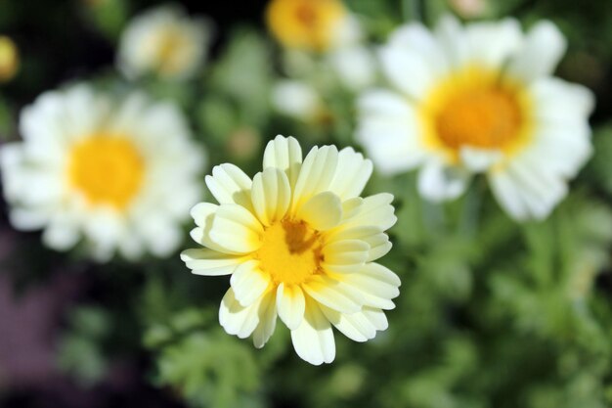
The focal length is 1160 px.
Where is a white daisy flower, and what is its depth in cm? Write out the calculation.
Pixel: (479, 113)
Opposite edges: (366, 94), (590, 145)
Size in pixels = √((590 - 366)² + (145 - 94)²) = 230 px
True size ≈ 5.2 cm
Depth = focal length · true size / size in pixels = 1160 · 5.2 / 230 = 26.2 cm
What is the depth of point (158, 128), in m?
0.302
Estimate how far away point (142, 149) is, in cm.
30.3
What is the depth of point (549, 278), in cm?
28.3
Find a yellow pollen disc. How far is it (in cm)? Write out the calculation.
Pixel: (477, 113)
Opposite edges: (424, 113), (527, 113)
Size in pixels = 527 - 424 = 103 px
True size ≈ 2.4 cm
Depth = focal length · true size / size in pixels = 1160 · 2.4 / 103 = 27.0 cm
